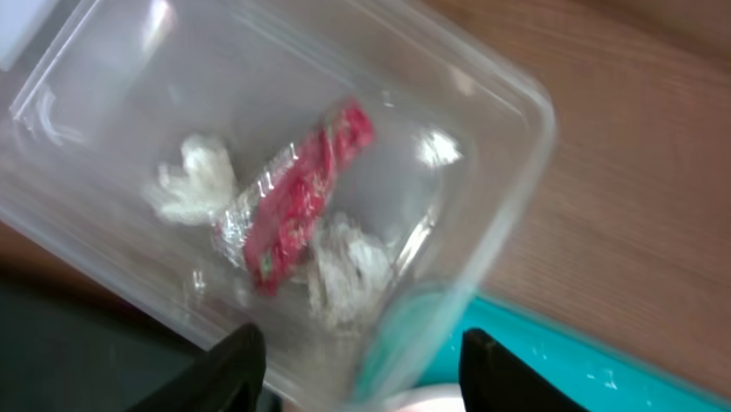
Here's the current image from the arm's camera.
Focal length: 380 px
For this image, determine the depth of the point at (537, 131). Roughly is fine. 29 cm
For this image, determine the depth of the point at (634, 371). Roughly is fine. 27 cm
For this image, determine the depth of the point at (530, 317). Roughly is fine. 28 cm
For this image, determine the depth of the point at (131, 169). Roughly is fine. 27 cm
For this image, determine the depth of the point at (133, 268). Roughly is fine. 27 cm
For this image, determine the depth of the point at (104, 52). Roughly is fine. 28 cm
